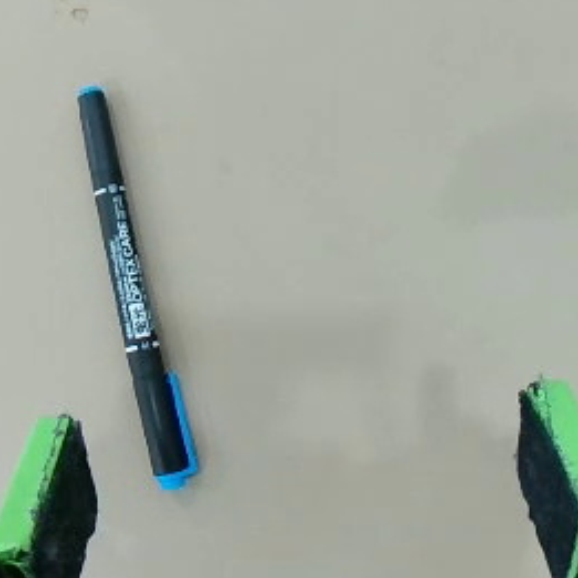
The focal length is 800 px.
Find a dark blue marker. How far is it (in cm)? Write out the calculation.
Position in the image: (129, 291)
Edges: (89, 87), (179, 486)
Apparent size = sqrt((179 - 89)^2 + (486 - 87)^2) = 409 px
Actual size ≈ 13.2 cm
Distance = focal length * actual size / apparent size = 800 * 13.2 / 409 = 25.8 cm
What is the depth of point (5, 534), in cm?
10.4
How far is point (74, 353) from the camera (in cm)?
25.9
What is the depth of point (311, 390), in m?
0.245
